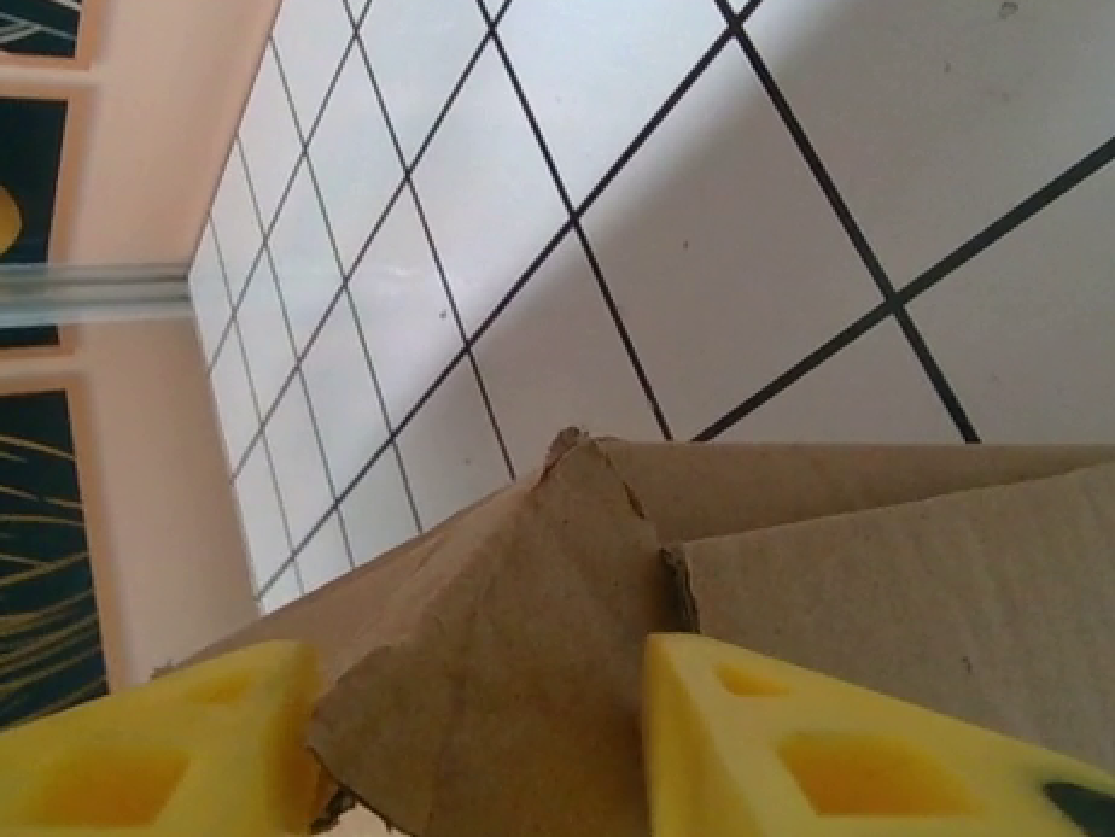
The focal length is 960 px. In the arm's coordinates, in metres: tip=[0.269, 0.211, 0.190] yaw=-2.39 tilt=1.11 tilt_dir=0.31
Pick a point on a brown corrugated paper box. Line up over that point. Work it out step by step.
Brown corrugated paper box: pixel (1038, 594)
Where the gripper would land: (483, 692)
Error right in the image ≈ 0.005 m
Error up in the image ≈ -0.005 m (measured parallel to the ground, though from here the point appears above the landing spot)
Image right, in the arm's axes = (cos(yaw), sin(yaw)) = (cos(-2.39), sin(-2.39)) = (-0.731, -0.683)
Image up, in the arm's axes = (-sin(yaw), cos(yaw)) = (0.683, -0.731)
Move = error right · image right + error up · image up = 0.005 · (-0.731, -0.683) + (-0.005) · (0.683, -0.731) = (-0.007, 0.000) m
Target = tip + move = (0.269, 0.211) + (-0.007, 0.000) = (0.262, 0.211) m
Length of the move = √((-0.007)² + 0.000²) = 0.007 m
Lined up before the move (within 0.02 m)? 0.007 < 0.02, so yes
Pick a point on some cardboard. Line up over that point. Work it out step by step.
Cardboard: pixel (476, 717)
Where the gripper would land: (483, 692)
Error right in the image ≈ 0.002 m
Error up in the image ≈ -0.002 m
Image right, in the arm's axes = (cos(yaw), sin(yaw)) = (cos(-2.39), sin(-2.39)) = (-0.731, -0.683)
Image up, in the arm's axes = (-sin(yaw), cos(yaw)) = (0.683, -0.731)
Move = error right · image right + error up · image up = 0.002 · (-0.731, -0.683) + (-0.002) · (0.683, -0.731) = (-0.003, 0.000) m
Target = tip + move = (0.269, 0.211) + (-0.003, 0.000) = (0.266, 0.211) m
Length of the move = √((-0.003)² + 0.000²) = 0.003 m
Lined up before the move (within 0.02 m)? 0.003 < 0.02, so yes
